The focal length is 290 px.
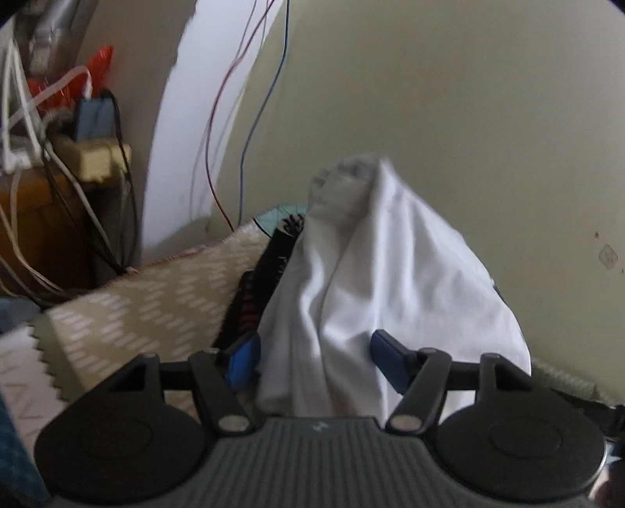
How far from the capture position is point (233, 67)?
32.4 cm

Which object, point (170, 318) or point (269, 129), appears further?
point (269, 129)

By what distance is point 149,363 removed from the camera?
8.3 cm

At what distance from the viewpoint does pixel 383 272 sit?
147 mm

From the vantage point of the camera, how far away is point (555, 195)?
0.268m

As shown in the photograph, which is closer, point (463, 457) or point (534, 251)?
point (463, 457)

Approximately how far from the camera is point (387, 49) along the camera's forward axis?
0.973 feet

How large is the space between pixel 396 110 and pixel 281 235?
245 millimetres

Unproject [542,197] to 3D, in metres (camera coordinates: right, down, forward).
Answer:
(0.282, -0.091, 0.279)

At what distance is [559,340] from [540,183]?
0.230 metres

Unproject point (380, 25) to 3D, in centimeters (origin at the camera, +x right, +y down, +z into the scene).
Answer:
(8.4, -33.4, 28.5)

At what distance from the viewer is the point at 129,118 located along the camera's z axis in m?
0.309

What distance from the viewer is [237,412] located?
6.4cm

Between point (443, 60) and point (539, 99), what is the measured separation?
0.133m

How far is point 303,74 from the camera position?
35.7cm

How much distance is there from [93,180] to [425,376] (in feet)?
1.260

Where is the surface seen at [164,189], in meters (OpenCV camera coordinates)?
(-0.218, -0.115, 0.361)

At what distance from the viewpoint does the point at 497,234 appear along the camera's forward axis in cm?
32.2

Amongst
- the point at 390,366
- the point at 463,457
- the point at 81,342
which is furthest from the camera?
the point at 81,342

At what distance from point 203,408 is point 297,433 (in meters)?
0.026

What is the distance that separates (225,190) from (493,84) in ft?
1.437

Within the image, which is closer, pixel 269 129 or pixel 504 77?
pixel 504 77

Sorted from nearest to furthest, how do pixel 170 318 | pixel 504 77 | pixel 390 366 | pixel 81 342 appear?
pixel 390 366, pixel 81 342, pixel 170 318, pixel 504 77
